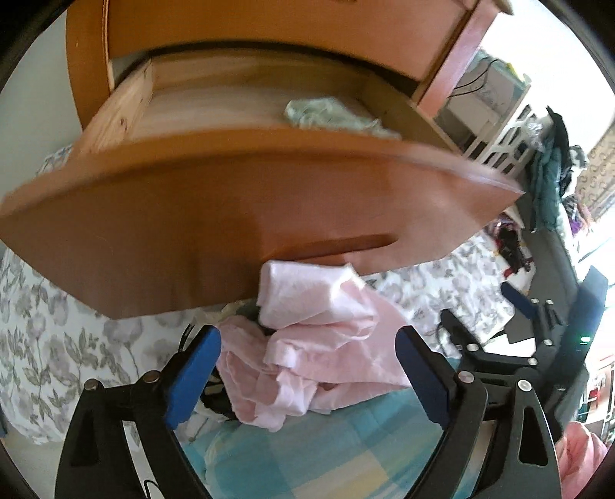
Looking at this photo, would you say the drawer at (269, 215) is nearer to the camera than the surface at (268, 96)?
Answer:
Yes
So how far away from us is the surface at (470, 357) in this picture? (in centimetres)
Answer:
~13.7 cm
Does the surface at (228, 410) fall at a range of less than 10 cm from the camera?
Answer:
No
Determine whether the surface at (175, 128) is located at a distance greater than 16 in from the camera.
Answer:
No
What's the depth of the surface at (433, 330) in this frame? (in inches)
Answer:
~14.7 in
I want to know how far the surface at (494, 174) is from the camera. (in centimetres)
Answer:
~14.2 cm
